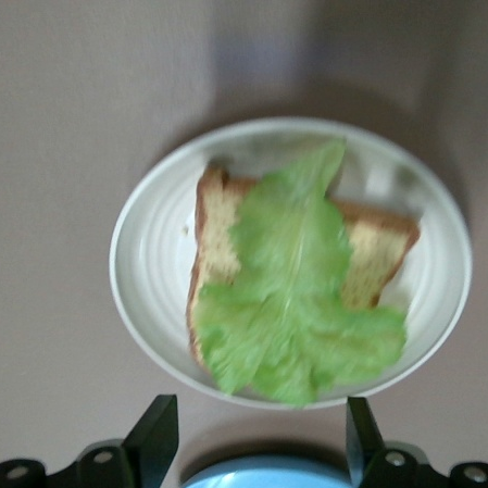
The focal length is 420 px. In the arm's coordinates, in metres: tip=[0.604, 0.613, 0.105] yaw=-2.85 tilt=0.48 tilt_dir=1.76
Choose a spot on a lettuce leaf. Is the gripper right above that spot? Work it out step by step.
Lettuce leaf: at (276, 330)
Spot straight below the gripper: (277, 304)
Gap right in the picture ≈ 0.000 m
Gap up in the picture ≈ -0.019 m
Picture right, in the arm's axes = (cos(yaw), sin(yaw)) = (cos(-2.85), sin(-2.85)) = (-0.958, -0.287)
Picture up, in the arm's axes = (-sin(yaw), cos(yaw)) = (0.287, -0.958)
Move = gap right × picture right + gap up × picture up = 0.000 × (-0.958, -0.287) + (-0.019) × (0.287, -0.958) = (-0.005, 0.018) m
Goal = tip + move = (0.604, 0.613) + (-0.005, 0.018) = (0.599, 0.631) m
Length of the move = √((-0.005)² + 0.018²) = 0.019 m
Lined up (within 0.02 m)? 0.019 < 0.02, so yes
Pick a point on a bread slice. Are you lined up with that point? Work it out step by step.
Bread slice: at (380, 234)
Spot straight below the gripper: (277, 304)
Gap right in the picture ≈ 0.053 m
Gap up in the picture ≈ 0.031 m
Picture right, in the arm's axes = (cos(yaw), sin(yaw)) = (cos(-2.85), sin(-2.85)) = (-0.958, -0.287)
Picture up, in the arm's axes = (-sin(yaw), cos(yaw)) = (0.287, -0.958)
Move = gap right × picture right + gap up × picture up = 0.053 × (-0.958, -0.287) + 0.031 × (0.287, -0.958) = (-0.042, -0.045) m
Goal = tip + move = (0.604, 0.613) + (-0.042, -0.045) = (0.562, 0.568) m
Length of the move = √((-0.042)² + (-0.045)²) = 0.062 m
Lined up (within 0.02 m)? 0.062 ≥ 0.02, so no
